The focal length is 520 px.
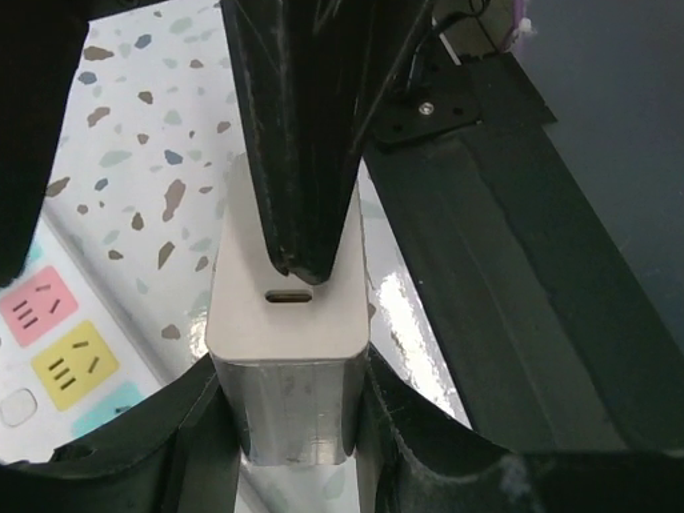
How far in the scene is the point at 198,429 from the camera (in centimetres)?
8.7

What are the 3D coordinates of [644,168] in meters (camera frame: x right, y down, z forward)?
(0.181, -0.053, 0.314)

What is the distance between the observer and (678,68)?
0.349 metres

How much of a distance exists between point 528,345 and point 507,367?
0.64 inches

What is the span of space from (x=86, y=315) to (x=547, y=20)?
1.185ft

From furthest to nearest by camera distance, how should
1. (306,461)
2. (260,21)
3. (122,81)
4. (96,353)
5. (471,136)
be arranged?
1. (122,81)
2. (471,136)
3. (96,353)
4. (306,461)
5. (260,21)

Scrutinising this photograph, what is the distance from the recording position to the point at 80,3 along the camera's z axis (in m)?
0.135

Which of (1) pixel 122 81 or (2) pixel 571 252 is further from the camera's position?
(1) pixel 122 81

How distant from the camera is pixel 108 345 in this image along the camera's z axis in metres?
0.252

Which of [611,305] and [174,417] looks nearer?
[174,417]

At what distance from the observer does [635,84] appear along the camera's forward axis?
1.129ft

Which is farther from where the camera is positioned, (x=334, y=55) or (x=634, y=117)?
(x=634, y=117)

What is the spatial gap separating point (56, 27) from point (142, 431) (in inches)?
4.31

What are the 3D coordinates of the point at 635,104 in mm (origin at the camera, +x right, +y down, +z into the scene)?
(188, -97, 336)

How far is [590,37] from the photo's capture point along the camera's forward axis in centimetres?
36.6

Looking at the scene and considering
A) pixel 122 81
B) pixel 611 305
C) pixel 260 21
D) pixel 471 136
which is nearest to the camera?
pixel 260 21

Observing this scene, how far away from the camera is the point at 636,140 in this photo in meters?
0.323

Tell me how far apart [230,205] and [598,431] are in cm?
22.3

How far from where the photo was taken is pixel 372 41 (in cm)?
9.5

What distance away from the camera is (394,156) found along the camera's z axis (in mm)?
330

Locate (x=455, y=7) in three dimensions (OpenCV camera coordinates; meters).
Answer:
(0.082, -0.181, 0.378)

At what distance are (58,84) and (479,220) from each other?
232 millimetres

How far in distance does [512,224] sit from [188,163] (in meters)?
0.207
